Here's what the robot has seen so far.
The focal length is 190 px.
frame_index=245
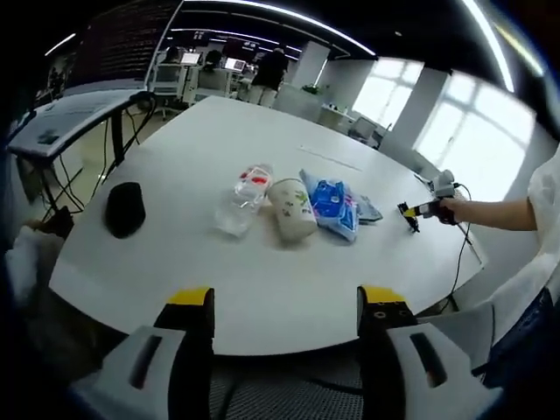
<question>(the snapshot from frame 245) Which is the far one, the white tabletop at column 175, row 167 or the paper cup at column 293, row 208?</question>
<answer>the white tabletop</answer>
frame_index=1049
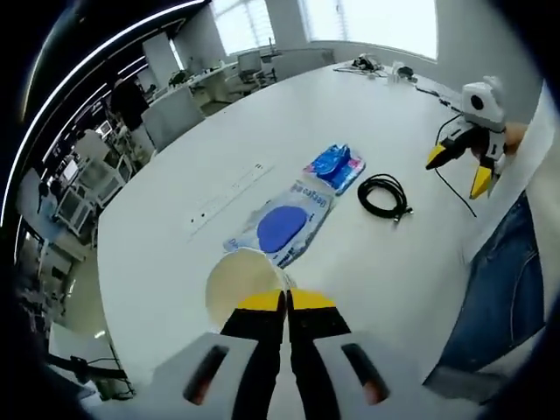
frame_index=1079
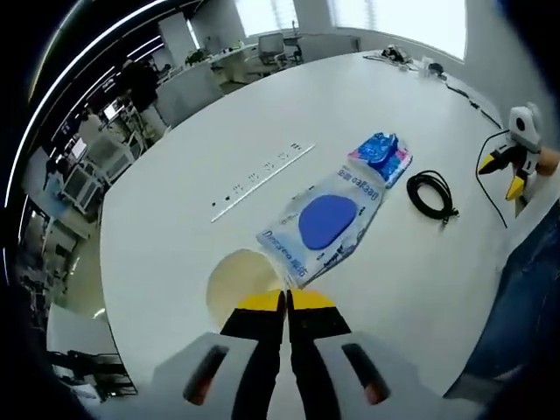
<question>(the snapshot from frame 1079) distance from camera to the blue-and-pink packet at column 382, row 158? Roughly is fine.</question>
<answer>324 mm</answer>
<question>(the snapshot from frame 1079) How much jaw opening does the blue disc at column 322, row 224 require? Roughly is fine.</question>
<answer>72 mm</answer>
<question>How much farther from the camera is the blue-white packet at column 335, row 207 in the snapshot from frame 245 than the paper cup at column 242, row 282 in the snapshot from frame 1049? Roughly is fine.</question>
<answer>217 mm</answer>
